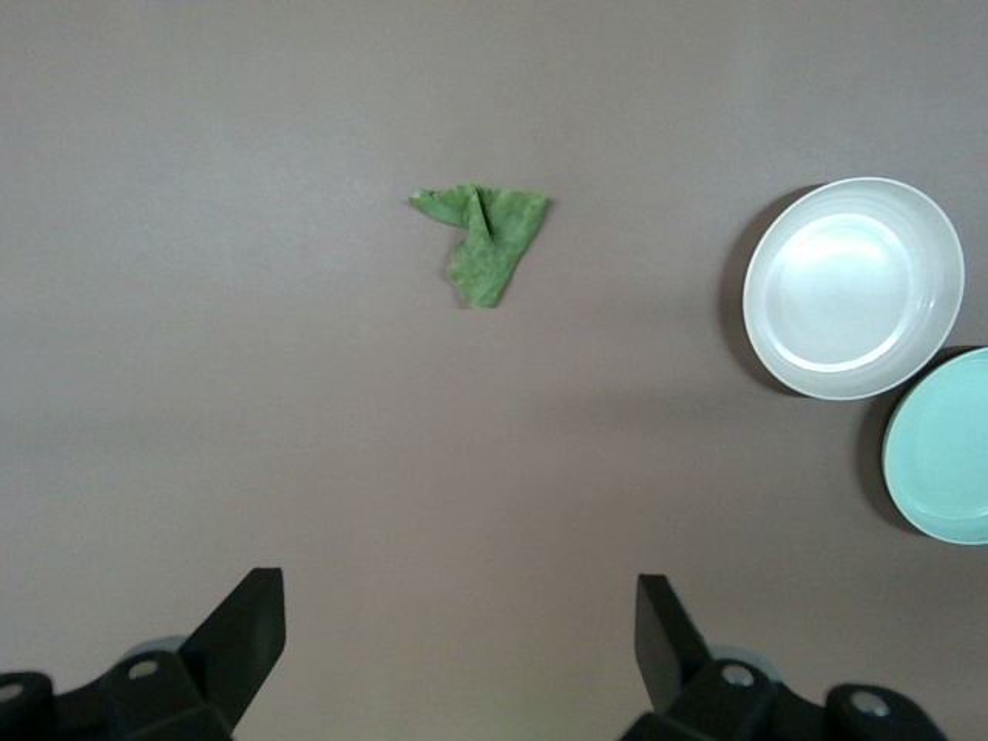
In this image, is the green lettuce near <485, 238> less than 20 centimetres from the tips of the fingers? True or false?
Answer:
false
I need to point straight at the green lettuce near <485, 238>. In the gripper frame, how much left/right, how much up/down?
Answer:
0.2 centimetres to the left and 15.1 centimetres up
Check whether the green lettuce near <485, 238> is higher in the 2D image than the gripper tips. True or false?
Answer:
true
